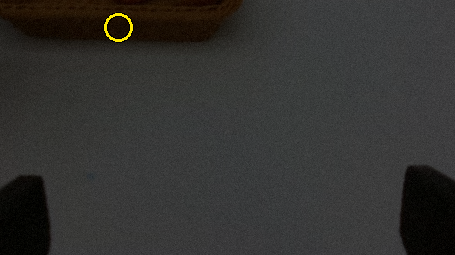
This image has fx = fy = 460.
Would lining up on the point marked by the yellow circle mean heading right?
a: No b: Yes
a
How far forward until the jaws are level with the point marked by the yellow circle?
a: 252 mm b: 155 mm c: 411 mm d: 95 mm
c
